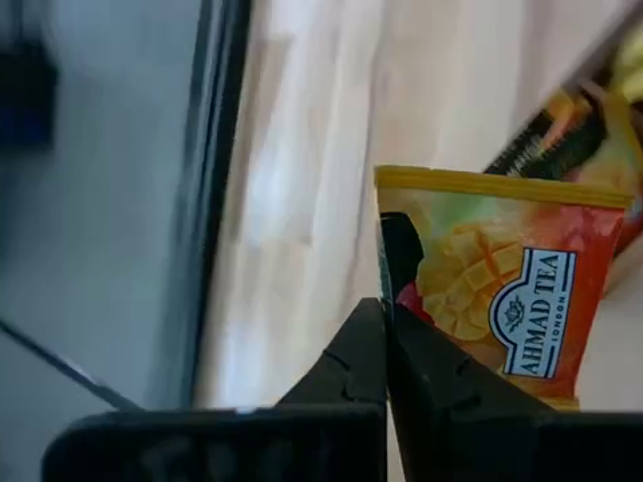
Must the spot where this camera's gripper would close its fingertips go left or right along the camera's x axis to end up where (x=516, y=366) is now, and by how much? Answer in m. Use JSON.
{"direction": "right", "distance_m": 0.031}

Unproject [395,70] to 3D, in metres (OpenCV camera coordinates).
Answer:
(0.052, -0.118, 0.299)

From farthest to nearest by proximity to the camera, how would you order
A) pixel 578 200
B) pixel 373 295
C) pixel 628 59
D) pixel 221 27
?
pixel 221 27, pixel 373 295, pixel 628 59, pixel 578 200

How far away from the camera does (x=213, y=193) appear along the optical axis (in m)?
0.383

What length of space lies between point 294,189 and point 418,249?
252mm

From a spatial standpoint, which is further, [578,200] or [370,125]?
[370,125]

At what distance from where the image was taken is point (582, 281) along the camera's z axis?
100 mm

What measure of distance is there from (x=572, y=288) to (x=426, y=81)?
0.220m

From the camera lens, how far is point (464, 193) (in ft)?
0.322

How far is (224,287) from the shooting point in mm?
386

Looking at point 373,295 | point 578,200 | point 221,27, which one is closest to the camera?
point 578,200

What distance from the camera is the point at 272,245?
1.171 ft

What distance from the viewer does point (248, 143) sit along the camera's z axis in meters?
0.374

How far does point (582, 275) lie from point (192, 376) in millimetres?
369

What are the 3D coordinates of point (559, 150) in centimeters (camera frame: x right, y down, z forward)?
(10.8, -4.1, 19.0)

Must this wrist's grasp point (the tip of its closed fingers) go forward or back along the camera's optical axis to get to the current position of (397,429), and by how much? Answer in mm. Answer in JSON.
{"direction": "back", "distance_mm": 20}

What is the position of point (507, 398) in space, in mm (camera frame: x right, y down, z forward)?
(27, 22, 60)

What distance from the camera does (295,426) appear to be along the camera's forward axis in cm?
3.6

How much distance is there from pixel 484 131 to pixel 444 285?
0.193m

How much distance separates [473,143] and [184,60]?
1.085ft

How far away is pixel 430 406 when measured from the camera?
6.4 centimetres

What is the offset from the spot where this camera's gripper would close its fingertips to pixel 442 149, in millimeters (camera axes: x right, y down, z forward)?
(62, -80, 170)

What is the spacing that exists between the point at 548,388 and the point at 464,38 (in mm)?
238

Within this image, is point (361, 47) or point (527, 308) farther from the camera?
point (361, 47)

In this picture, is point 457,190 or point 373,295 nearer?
point 457,190

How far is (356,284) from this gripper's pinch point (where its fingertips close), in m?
0.204

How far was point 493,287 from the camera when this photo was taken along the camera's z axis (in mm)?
101
